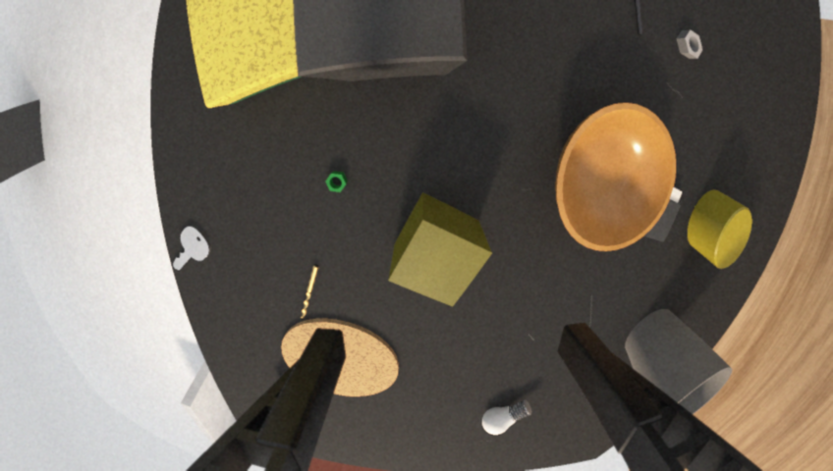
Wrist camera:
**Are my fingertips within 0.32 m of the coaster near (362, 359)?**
yes

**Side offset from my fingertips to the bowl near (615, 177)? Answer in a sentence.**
For the fingers to line up with the bowl, the hand should shift 0.103 m right.

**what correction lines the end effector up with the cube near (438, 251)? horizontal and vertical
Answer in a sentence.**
The in-plane displacement between the gripper axis and the cube near (438, 251) amounts to 0.002 m left and 0.008 m up.

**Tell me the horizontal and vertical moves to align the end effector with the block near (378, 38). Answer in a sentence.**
Aiming the tool tip at the block near (378, 38) without moving forward requires 0.021 m left and 0.081 m up.

